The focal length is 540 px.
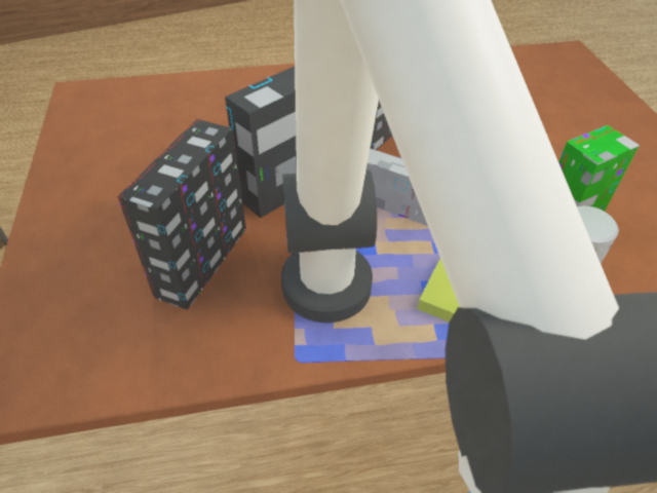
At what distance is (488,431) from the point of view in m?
0.281

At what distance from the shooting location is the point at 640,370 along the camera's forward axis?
0.853ft

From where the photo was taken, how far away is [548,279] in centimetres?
27.2

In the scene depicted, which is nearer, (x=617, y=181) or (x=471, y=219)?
(x=471, y=219)

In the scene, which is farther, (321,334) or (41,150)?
(41,150)

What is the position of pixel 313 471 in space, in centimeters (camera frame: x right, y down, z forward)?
(-3.9, 59.5, 143.8)

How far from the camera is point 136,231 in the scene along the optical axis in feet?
2.302

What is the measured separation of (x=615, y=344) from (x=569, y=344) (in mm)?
23

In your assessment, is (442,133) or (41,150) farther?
(41,150)

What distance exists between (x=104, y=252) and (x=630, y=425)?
2.618 ft

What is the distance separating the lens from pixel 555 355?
0.262 metres

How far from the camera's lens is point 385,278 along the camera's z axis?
2.752ft

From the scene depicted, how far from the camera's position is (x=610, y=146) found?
2.718ft

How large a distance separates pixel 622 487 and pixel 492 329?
4.794 feet

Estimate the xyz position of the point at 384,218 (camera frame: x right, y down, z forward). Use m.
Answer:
(0.096, -0.048, 0.931)

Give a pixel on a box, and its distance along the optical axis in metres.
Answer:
[186, 212], 0.712 metres

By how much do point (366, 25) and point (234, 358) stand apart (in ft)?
1.761

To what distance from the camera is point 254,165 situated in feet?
2.770
